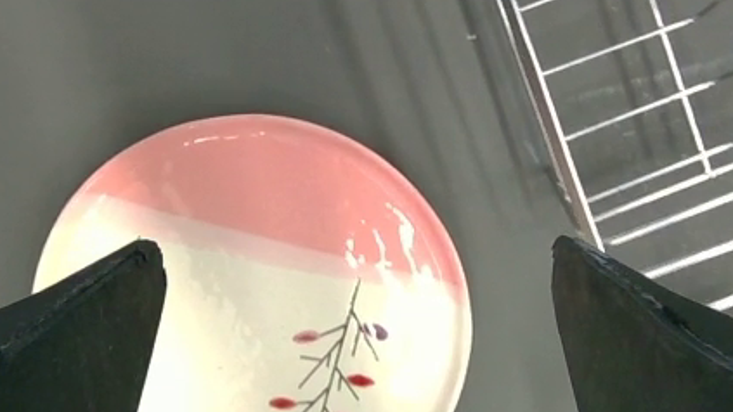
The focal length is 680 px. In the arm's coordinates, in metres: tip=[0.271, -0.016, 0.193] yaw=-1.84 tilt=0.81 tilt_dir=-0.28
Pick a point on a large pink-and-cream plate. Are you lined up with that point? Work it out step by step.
Large pink-and-cream plate: pixel (257, 324)
Where the gripper would land if it went straight down: (354, 186)
Offset right in the picture ≈ -0.047 m
Offset up in the picture ≈ -0.067 m
Picture right, in the arm's axes = (cos(yaw), sin(yaw)) = (cos(-1.84), sin(-1.84)) = (-0.266, -0.964)
Picture up, in the arm's axes = (-sin(yaw), cos(yaw)) = (0.964, -0.266)
Move = offset right × picture right + offset up × picture up = -0.047 × (-0.266, -0.964) + (-0.067) × (0.964, -0.266) = (-0.052, 0.063) m
Target = tip + move = (0.271, -0.016) + (-0.052, 0.063) = (0.219, 0.047) m
Length of the move = √((-0.052)² + 0.063²) = 0.082 m
Lined up (within 0.02 m)? 0.082 ≥ 0.02, so no
